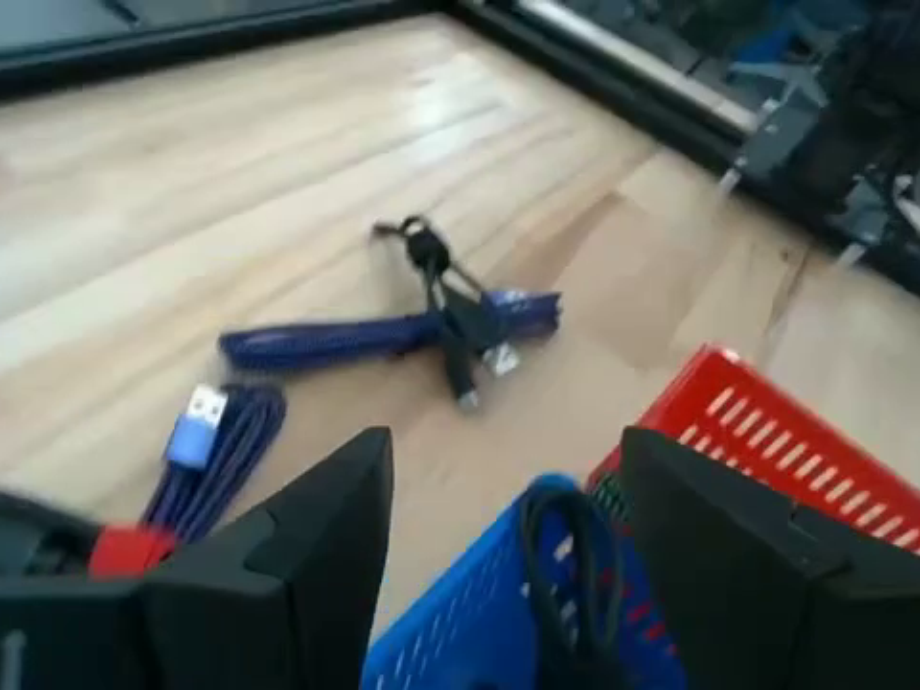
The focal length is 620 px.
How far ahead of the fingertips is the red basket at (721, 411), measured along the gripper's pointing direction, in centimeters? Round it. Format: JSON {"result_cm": 14}
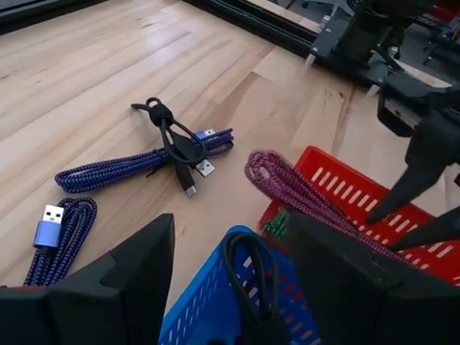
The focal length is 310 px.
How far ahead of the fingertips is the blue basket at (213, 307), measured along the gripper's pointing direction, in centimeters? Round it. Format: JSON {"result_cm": 7}
